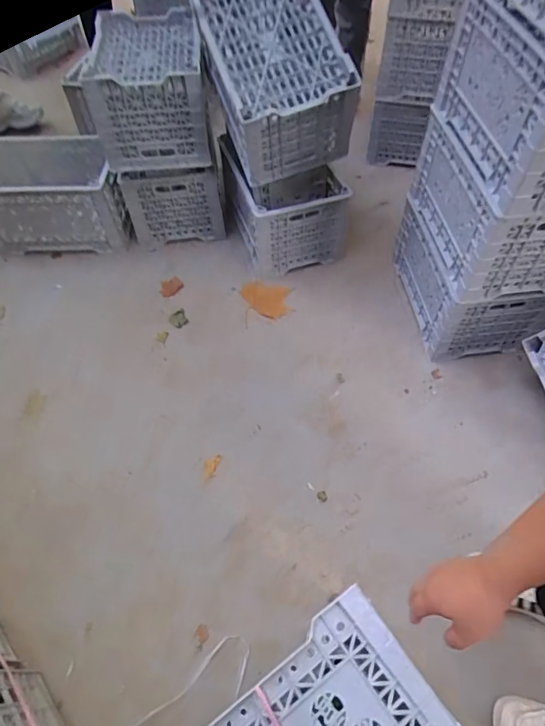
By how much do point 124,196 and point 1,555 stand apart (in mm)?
999

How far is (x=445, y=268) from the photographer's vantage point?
1.082m

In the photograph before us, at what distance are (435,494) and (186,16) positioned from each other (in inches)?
57.53

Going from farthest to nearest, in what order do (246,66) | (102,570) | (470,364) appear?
1. (470,364)
2. (246,66)
3. (102,570)

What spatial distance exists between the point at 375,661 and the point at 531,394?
81.2cm

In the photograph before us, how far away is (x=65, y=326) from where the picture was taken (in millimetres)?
1271

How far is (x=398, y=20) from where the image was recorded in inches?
52.78

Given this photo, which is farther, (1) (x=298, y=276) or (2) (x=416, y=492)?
(1) (x=298, y=276)

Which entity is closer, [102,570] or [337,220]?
[102,570]

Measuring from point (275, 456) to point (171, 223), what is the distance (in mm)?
821

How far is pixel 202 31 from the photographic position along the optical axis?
108.1 centimetres

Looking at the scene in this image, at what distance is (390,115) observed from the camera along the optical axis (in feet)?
5.193

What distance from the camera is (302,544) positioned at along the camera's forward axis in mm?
963

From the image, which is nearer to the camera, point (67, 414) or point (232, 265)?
point (67, 414)

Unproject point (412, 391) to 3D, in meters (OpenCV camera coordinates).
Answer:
(0.358, 0.073, 1.167)

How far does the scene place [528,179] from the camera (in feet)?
2.541

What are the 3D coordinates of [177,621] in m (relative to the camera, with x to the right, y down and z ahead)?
(-0.185, 0.506, 0.889)

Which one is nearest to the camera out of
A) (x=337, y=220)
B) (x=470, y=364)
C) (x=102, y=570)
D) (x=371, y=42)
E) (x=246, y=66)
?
(x=102, y=570)

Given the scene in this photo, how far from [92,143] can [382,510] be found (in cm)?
138.3

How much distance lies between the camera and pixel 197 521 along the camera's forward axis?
39.21 inches

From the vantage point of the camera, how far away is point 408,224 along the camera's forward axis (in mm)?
1291

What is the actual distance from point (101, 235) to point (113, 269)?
0.428 ft

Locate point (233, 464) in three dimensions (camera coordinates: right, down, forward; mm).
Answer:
(-90, 239, 1071)
